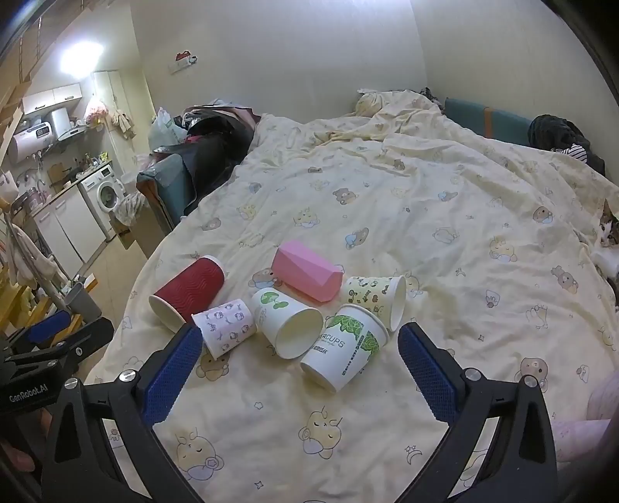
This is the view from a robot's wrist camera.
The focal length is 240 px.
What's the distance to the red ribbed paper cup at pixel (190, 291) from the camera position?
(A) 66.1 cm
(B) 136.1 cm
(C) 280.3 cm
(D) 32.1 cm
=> (D)
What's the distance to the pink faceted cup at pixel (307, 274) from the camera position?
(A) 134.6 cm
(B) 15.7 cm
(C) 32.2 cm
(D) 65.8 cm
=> (C)
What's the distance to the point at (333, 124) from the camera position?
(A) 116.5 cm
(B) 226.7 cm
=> (A)
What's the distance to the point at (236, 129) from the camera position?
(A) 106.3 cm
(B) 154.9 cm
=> (A)
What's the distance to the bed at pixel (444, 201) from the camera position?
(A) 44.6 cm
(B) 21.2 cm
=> (A)
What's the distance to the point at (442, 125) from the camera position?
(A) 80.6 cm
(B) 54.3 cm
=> (A)
